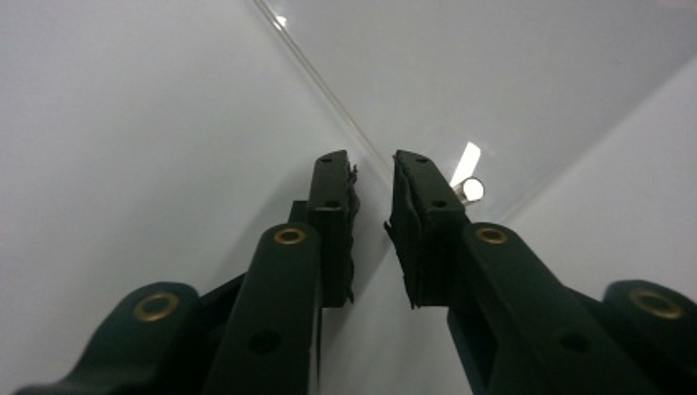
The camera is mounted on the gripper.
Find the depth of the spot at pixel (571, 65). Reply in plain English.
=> Looking through the camera, the spot at pixel (571, 65) is about 15.9 centimetres away.
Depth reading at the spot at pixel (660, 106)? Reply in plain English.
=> The spot at pixel (660, 106) is at a depth of 16.1 centimetres.
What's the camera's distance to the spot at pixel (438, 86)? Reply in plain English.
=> Along the camera's viewing axis, the spot at pixel (438, 86) is 14.8 centimetres out.
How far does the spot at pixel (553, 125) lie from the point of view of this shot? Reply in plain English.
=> From where the picture was taken, the spot at pixel (553, 125) is about 15.2 centimetres away.
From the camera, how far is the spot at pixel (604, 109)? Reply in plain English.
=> The depth of the spot at pixel (604, 109) is 15.7 centimetres.
